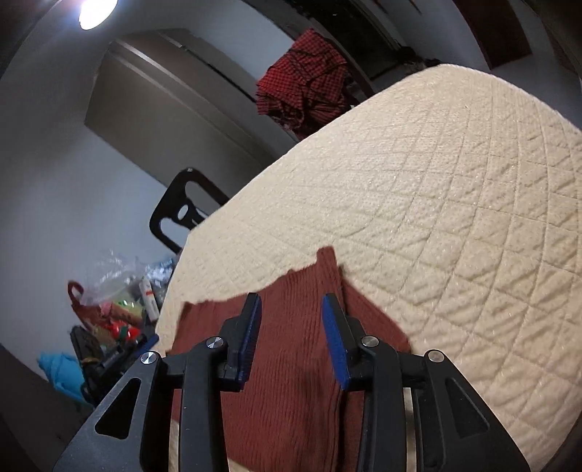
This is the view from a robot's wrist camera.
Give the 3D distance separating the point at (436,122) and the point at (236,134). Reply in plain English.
It comes to 0.932 m.
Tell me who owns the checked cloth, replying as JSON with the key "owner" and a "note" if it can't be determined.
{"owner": null, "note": "The photo doesn't show who owns the cloth."}
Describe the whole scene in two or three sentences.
A black gripper is poised over a reddish-brown piece of fabric lying on a large cream quilted surface. Beyond the quilted surface are a dark red checked cloth and a black curved object, with a cluster of assorted items off to the left. The view is tilted, with pale walls in the background.
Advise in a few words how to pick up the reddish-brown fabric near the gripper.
Pinch a raised fold gently, then lift.
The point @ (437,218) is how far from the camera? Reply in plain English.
About 0.149 m.
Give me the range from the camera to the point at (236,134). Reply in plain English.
Roughly 0.939 m.
